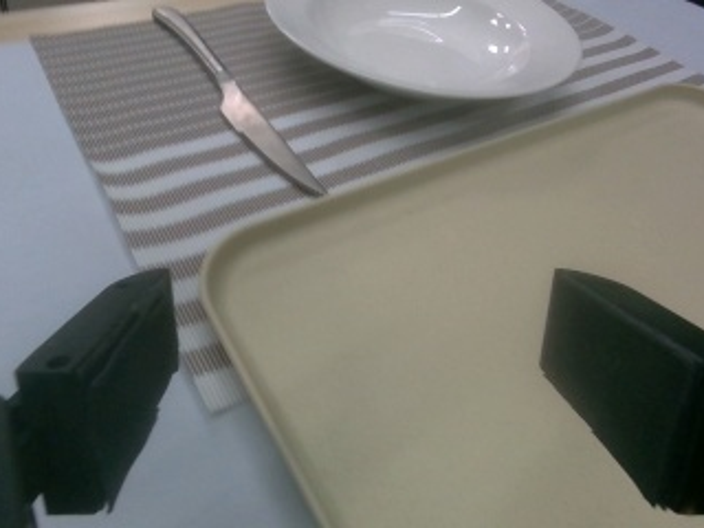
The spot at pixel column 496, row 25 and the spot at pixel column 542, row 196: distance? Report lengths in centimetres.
17.1 cm
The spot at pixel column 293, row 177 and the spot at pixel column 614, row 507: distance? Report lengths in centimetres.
19.0 cm
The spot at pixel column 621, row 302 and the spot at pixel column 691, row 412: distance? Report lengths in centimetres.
2.1 cm
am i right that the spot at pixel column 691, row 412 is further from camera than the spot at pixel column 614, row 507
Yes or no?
No
